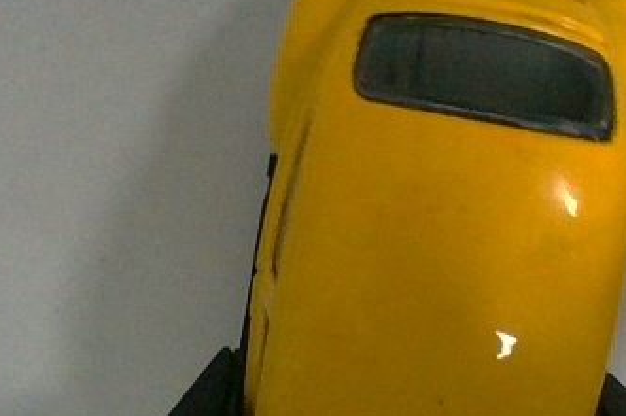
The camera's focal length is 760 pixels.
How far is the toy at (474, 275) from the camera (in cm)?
7.5
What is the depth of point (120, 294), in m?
0.118
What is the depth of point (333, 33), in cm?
7.7
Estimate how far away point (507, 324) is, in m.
0.070
